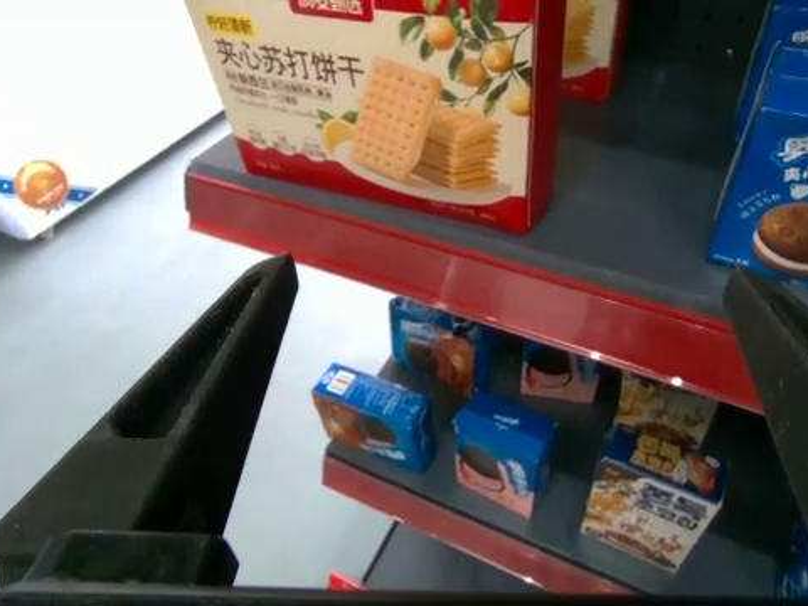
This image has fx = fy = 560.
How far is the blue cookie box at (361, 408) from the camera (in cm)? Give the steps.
Real size: about 14.8 cm
Edge pixels: (315, 389), (433, 439)
Apparent size = sqrt((433 - 315)^2 + (439 - 389)^2) = 128 px
Distance = focal length * real size / apparent size = 560 * 14.8 / 128 = 64.8 cm
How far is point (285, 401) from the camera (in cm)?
127.4
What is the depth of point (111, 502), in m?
0.071
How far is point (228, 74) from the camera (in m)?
0.326
